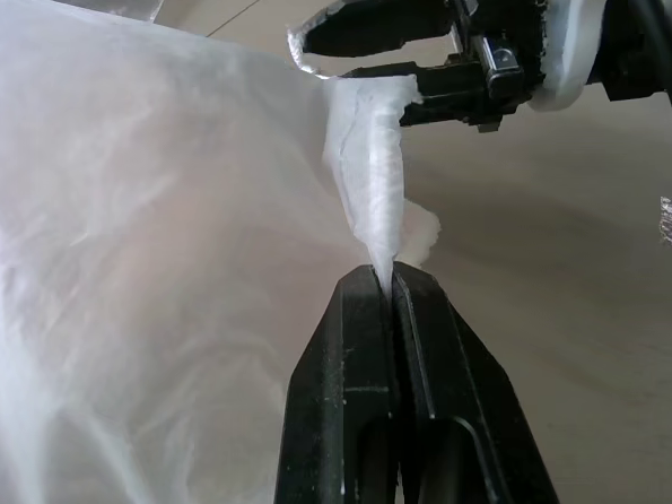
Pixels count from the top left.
### What is the depth value of the spot at pixel (451, 96)? Tell me briefly.
16.3 centimeters or so.

### I'm trying to figure out if the spot at pixel (537, 18) or the spot at pixel (348, 5) is closer to the camera. Which? Tell me briefly.
The spot at pixel (537, 18) is nearer.

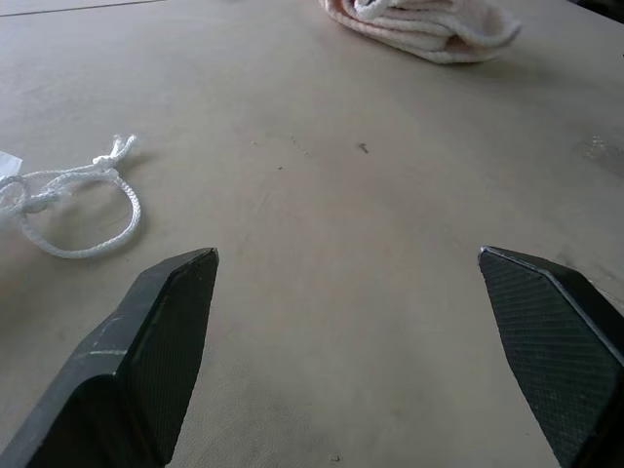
### What is the depth value of the spot at pixel (447, 385)? Tell me briefly.
12.2 centimeters or so.

### I'm trying to figure out if the spot at pixel (345, 153) or the spot at pixel (58, 175) is closer to the camera. Which? Tell me briefly.
The spot at pixel (58, 175) is nearer.

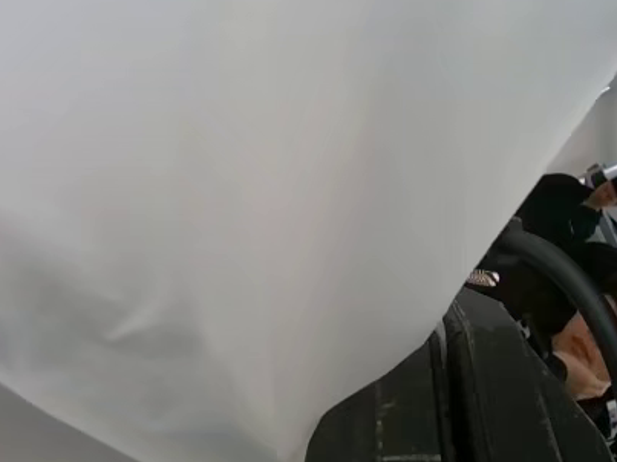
### What is the depth value of the spot at pixel (464, 415)? Tell me briefly.
6.3 centimeters or so.

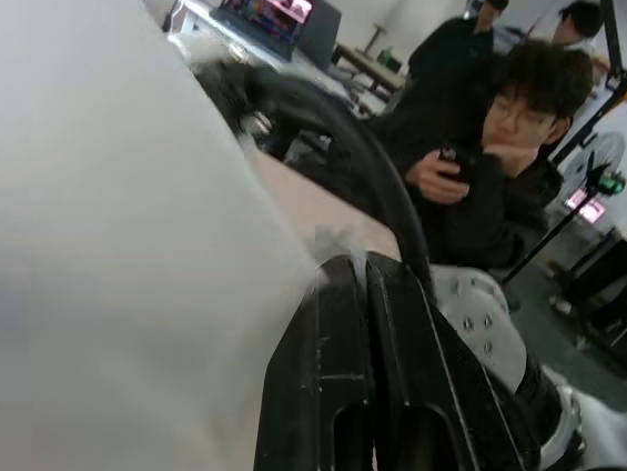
### What is the depth value of the spot at pixel (413, 300)? Tell me briefly.
7.2 centimeters or so.

